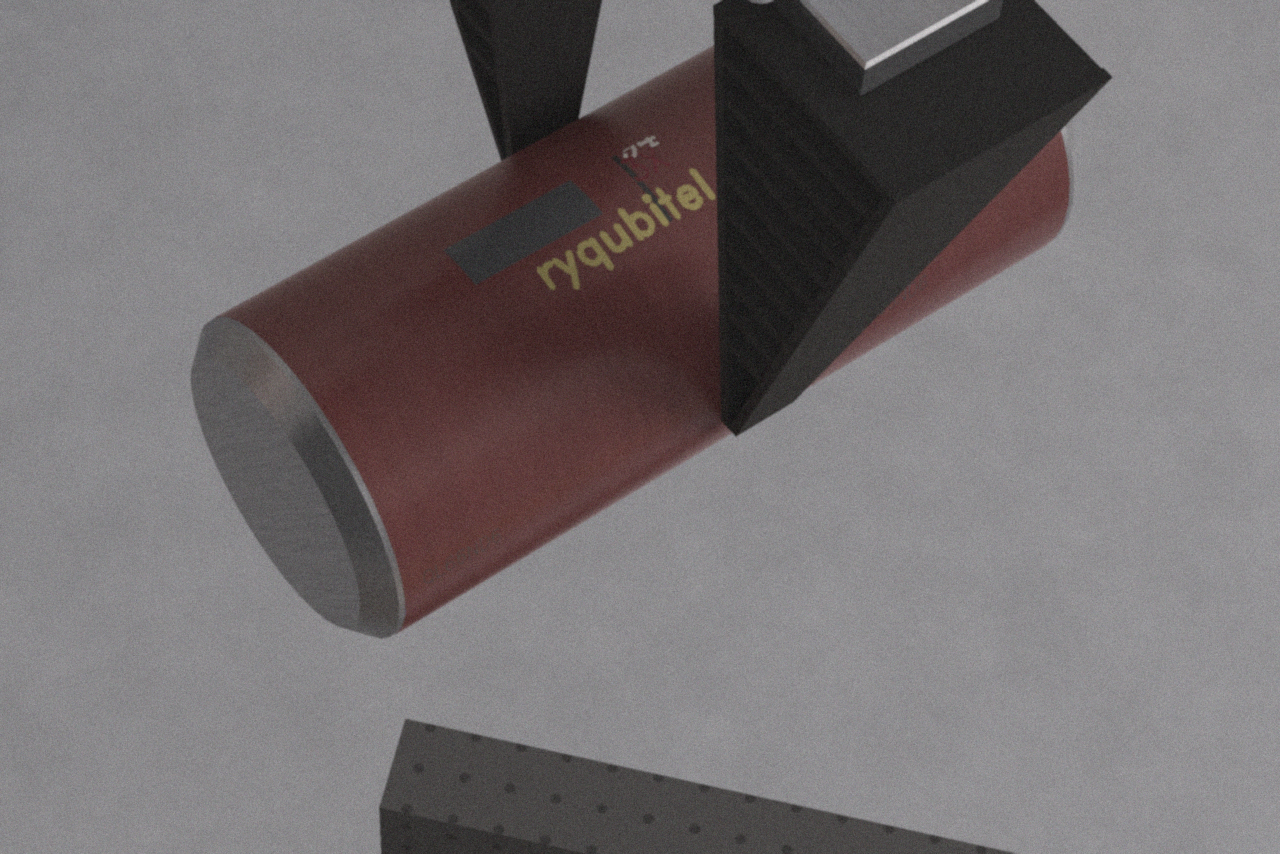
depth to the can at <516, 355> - 0.5 meters
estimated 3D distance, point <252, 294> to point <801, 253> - 1.7 meters
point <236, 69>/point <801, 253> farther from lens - point <236, 69>
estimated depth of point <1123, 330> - 2.1 meters
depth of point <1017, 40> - 0.4 meters
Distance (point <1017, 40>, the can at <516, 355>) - 0.1 meters
